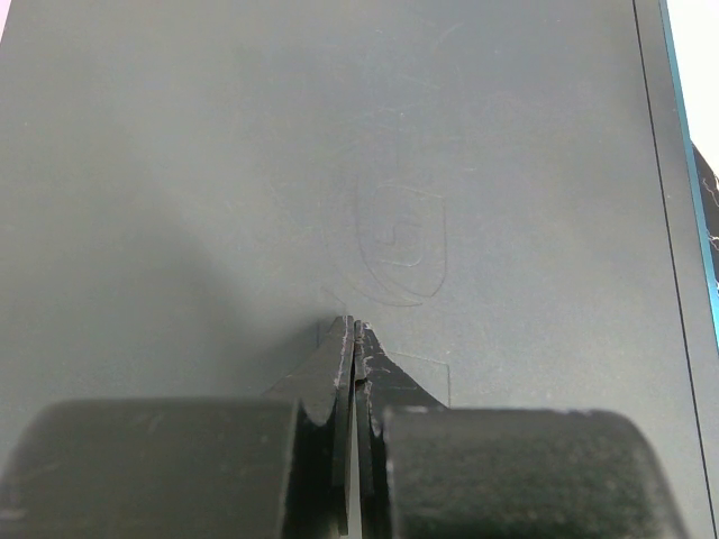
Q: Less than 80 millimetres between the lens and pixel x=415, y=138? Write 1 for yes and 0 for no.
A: 0
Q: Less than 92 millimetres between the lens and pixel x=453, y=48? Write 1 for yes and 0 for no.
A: 0
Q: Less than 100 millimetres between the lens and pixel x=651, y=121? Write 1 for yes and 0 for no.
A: 0
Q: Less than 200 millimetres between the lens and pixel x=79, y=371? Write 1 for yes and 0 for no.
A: 1
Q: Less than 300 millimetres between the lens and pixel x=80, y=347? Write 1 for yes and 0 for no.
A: 1
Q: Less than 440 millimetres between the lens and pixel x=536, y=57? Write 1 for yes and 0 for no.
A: 1
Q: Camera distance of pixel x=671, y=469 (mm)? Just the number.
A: 165
